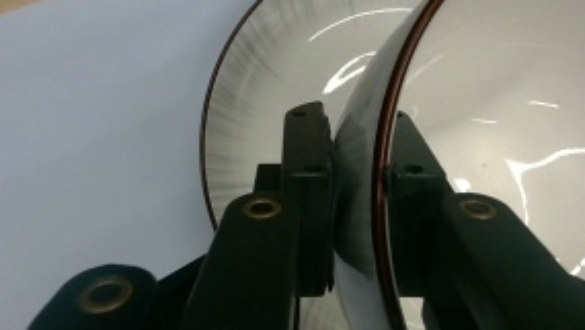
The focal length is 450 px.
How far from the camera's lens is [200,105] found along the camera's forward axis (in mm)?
198

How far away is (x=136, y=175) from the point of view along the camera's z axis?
0.619ft

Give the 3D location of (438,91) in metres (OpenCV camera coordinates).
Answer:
(0.042, -0.021, 0.127)

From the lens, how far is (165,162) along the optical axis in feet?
0.63

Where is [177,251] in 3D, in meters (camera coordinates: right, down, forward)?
(-0.047, 0.035, 0.185)

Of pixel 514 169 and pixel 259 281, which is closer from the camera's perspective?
pixel 259 281

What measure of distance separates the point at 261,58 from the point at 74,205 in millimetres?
96

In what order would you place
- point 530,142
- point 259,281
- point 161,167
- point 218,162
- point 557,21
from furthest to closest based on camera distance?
point 161,167
point 218,162
point 530,142
point 557,21
point 259,281

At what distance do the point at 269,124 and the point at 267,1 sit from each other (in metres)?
0.05

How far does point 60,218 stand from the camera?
181 mm

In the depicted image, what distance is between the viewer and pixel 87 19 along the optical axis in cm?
19.9

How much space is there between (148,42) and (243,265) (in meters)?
0.17

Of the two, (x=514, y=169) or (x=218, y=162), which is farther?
(x=218, y=162)

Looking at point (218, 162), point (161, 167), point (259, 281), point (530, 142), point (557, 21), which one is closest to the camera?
point (259, 281)

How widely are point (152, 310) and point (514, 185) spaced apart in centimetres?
12.2

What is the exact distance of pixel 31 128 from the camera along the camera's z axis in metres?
0.19

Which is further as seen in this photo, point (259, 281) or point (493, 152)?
point (493, 152)

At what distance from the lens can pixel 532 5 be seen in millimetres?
103

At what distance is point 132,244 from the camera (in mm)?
183

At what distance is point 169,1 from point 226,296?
0.18 metres

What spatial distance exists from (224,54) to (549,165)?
0.12 meters

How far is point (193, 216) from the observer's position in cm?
18.8

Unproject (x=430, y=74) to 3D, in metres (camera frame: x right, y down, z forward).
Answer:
(0.038, -0.025, 0.121)
